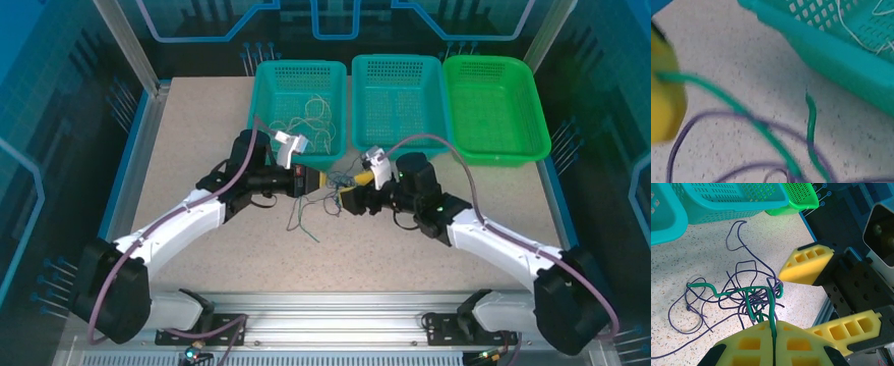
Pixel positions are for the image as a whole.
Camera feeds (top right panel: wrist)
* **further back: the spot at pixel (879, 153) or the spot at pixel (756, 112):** the spot at pixel (756, 112)
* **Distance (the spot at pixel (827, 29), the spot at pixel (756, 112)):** 12 cm
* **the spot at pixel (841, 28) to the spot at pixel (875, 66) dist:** 20 cm
